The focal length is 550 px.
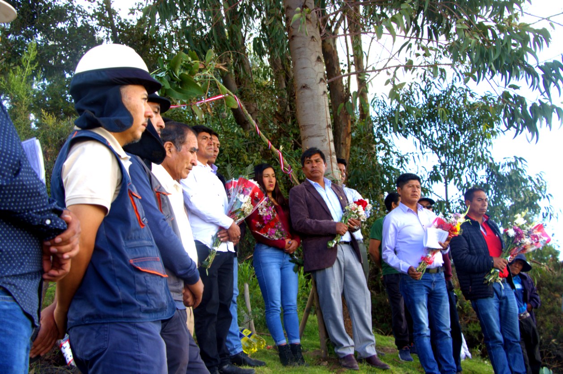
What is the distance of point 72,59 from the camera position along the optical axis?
45.9 feet

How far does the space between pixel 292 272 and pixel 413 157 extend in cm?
678

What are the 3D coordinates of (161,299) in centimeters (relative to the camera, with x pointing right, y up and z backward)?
(-53, -49, -243)

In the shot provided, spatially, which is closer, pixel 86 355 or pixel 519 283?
pixel 86 355

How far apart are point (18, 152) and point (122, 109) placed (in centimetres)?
65

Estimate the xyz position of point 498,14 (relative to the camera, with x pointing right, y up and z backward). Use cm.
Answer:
(304, 242, -776)

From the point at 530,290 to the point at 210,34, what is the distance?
6220 millimetres

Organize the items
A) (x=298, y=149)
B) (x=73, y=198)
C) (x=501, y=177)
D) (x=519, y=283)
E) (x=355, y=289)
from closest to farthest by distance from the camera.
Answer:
(x=73, y=198) < (x=355, y=289) < (x=519, y=283) < (x=298, y=149) < (x=501, y=177)

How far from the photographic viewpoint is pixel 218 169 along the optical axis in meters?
9.75

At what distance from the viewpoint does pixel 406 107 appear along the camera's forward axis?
290 inches

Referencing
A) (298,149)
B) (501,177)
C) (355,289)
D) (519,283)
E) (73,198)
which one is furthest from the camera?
(501,177)

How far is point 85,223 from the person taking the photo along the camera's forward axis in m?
2.14

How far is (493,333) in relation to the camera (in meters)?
6.52

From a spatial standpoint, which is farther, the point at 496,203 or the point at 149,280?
the point at 496,203

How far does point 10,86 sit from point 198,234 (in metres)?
2.89

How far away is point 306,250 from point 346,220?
555 mm

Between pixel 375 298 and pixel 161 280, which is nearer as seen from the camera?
pixel 161 280

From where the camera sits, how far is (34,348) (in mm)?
2363

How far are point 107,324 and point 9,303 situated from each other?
52 centimetres

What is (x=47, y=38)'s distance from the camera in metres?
13.7

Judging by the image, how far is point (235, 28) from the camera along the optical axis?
9078 mm

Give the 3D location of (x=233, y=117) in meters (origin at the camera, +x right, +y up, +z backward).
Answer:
(-1.07, 1.56, -12.40)

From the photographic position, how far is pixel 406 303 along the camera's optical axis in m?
6.47
